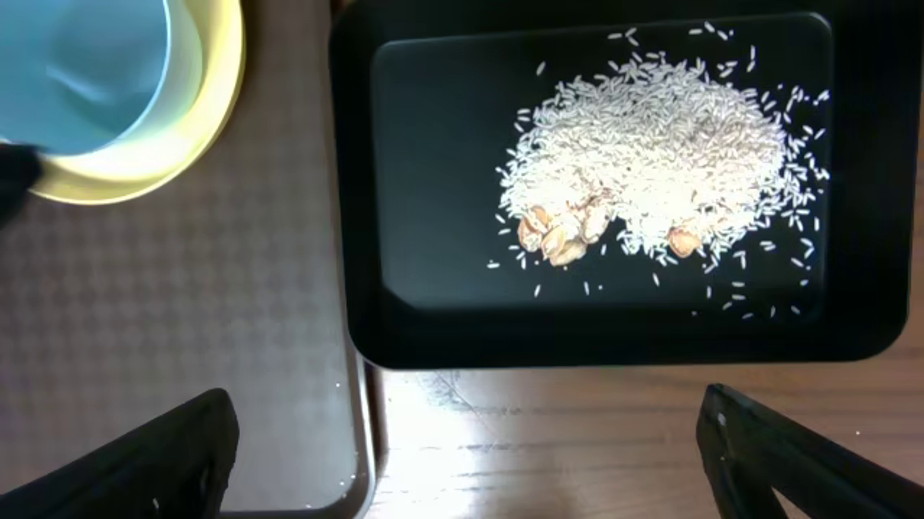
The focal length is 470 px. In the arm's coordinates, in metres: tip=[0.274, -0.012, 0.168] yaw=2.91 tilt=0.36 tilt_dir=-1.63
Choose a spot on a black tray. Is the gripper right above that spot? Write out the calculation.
Black tray: pixel (435, 59)
Spot straight below the gripper: (479, 295)
Error right in the image ≈ -0.026 m
Error up in the image ≈ 0.133 m
Image right, in the arm's axes = (cos(yaw), sin(yaw)) = (cos(2.91), sin(2.91)) = (-0.973, 0.230)
Image up, in the arm's axes = (-sin(yaw), cos(yaw)) = (-0.230, -0.973)
Move = error right × image right + error up × image up = -0.026 × (-0.973, 0.230) + 0.133 × (-0.230, -0.973) = (-0.005, -0.135) m
Goal = tip + move = (0.274, -0.012) + (-0.005, -0.135) = (0.269, -0.147) m
Length of the move = √((-0.005)² + (-0.135)²) = 0.135 m
Lined up (within 0.02 m)? 0.135 ≥ 0.02, so no
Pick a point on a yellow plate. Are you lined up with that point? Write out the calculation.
Yellow plate: pixel (110, 175)
Spot straight below the gripper: (479, 295)
Error right in the image ≈ -0.220 m
Error up in the image ≈ 0.070 m
Image right, in the arm's axes = (cos(yaw), sin(yaw)) = (cos(2.91), sin(2.91)) = (-0.973, 0.230)
Image up, in the arm's axes = (-sin(yaw), cos(yaw)) = (-0.230, -0.973)
Move = error right × image right + error up × image up = -0.220 × (-0.973, 0.230) + 0.070 × (-0.230, -0.973) = (0.198, -0.119) m
Goal = tip + move = (0.274, -0.012) + (0.198, -0.119) = (0.472, -0.131) m
Length of the move = √(0.198² + (-0.119)²) = 0.231 m
Lined up (within 0.02 m)? 0.231 ≥ 0.02, so no
